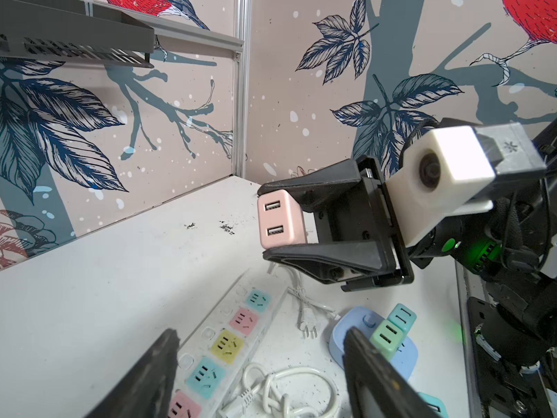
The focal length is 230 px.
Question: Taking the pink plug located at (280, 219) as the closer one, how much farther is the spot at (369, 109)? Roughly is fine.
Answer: 46 cm

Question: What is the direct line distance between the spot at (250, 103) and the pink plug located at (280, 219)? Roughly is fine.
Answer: 76 cm

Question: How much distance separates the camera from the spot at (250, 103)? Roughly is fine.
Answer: 83 cm

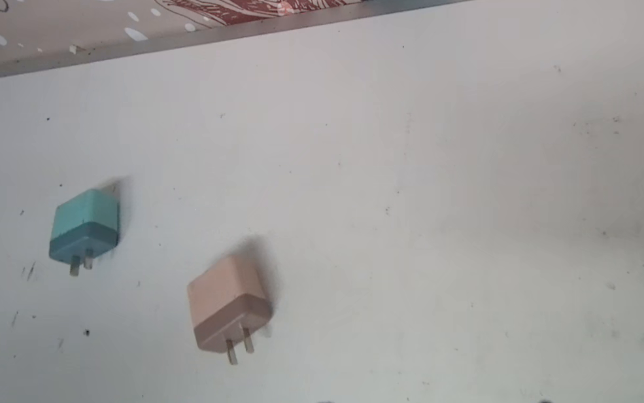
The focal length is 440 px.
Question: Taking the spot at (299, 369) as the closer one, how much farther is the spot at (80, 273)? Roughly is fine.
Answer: 13 cm

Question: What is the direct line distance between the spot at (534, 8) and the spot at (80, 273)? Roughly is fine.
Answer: 42 cm

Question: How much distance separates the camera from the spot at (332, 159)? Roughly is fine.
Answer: 34 cm

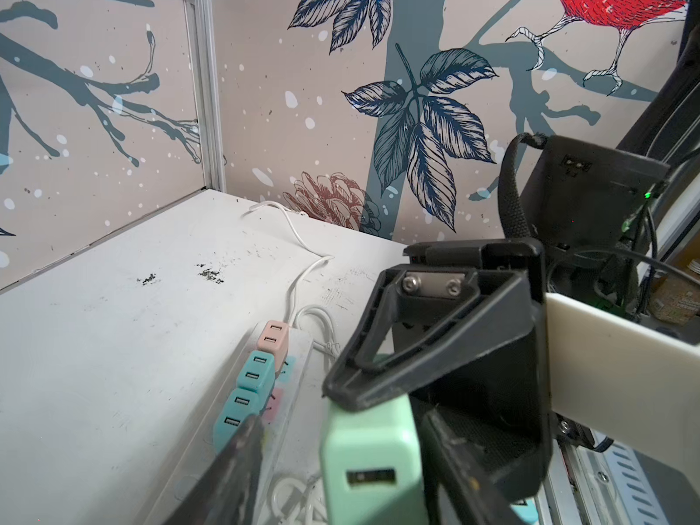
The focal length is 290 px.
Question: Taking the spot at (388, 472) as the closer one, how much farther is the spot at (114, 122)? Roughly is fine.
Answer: 46 cm

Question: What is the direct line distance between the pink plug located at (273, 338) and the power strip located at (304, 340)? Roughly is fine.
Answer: 7 cm

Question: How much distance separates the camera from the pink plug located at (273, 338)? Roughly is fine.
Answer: 32 cm

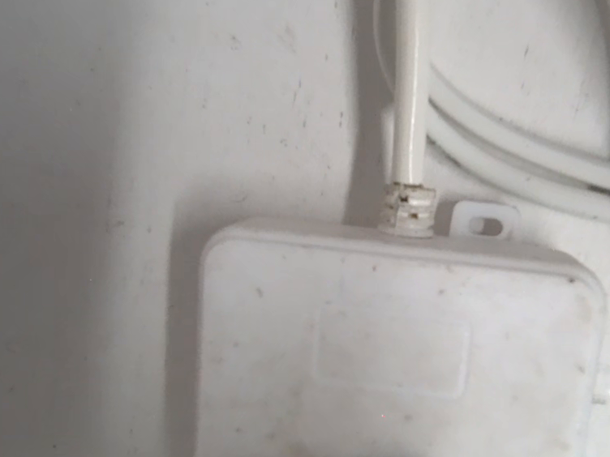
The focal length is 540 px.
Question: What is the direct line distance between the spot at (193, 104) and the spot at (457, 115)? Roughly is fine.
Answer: 6 cm

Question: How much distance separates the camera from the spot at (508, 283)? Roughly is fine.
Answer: 9 cm

